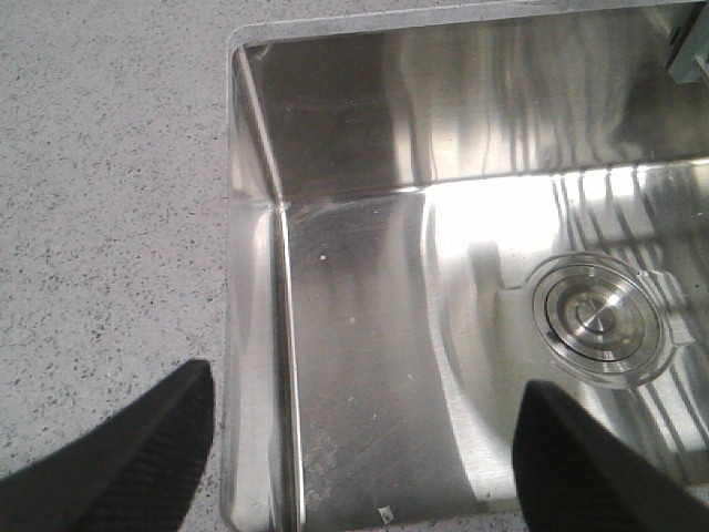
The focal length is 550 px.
Taking depth into account, the round steel drain at (597, 319) and pixel (523, 92) are 9 inches apart.
Looking through the camera, the round steel drain at (597, 319) is about 20 inches away.
Between pixel (223, 60) and pixel (73, 341), the distance is 9 inches.
Of the two, pixel (185, 484) and pixel (223, 60), the farther is pixel (223, 60).
